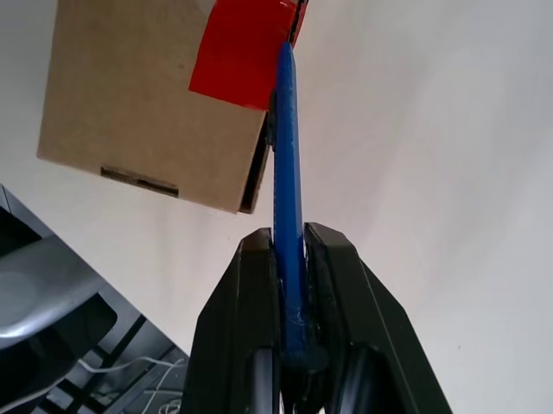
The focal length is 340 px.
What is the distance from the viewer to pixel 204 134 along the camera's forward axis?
0.434ft

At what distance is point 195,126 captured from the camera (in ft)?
0.432

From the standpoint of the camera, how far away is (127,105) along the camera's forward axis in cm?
13.0

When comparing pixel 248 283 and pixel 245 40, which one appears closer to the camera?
pixel 248 283

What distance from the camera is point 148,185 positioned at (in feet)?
0.450

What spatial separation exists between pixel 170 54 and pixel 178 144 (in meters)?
0.033

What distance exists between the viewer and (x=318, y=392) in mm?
64

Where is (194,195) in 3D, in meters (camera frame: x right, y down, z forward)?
(-0.030, -0.004, 0.137)

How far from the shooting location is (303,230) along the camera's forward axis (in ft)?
0.284

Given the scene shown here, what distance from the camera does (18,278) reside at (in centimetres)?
35.1

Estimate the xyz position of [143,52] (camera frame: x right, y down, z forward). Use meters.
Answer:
(-0.047, -0.057, 0.126)

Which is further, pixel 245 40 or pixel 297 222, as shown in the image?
pixel 245 40

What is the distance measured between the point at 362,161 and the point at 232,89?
0.353 ft

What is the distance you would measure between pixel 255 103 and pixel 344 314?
3.48 inches

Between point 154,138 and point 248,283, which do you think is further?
point 154,138

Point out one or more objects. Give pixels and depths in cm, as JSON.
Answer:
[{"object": "slim blue cutter", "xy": [287, 155], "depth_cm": 9.2}]

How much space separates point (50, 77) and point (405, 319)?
0.142 meters

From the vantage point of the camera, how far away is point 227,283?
0.069 m
